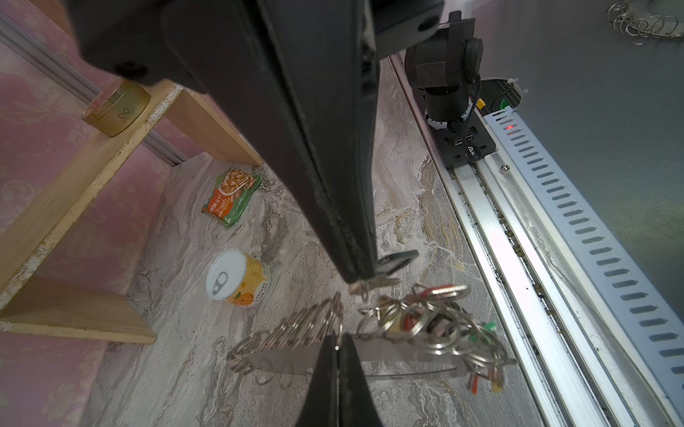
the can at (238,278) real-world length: 94 millimetres.
